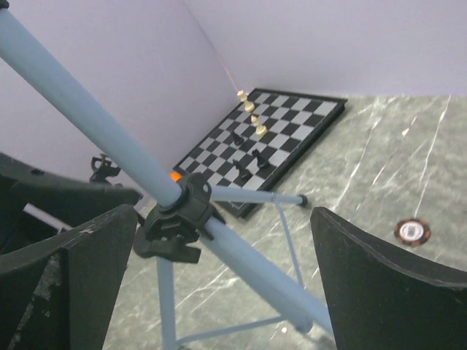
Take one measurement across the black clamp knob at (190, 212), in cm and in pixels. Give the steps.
Real size ≈ 6.1 cm
Endpoints: (160, 256), (209, 186)
Size in the image = √((209 − 160)² + (256 − 186)²) = 85 px
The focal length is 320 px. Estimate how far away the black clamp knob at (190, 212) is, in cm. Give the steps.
Depth = focal length × real size / size in the image = 320 × 6.1 / 85 = 23.0 cm
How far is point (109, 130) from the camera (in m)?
0.187
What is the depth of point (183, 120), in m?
0.874
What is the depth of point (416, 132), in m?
0.498
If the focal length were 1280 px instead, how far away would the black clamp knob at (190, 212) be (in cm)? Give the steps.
Depth = focal length × real size / size in the image = 1280 × 6.1 / 85 = 91.9 cm
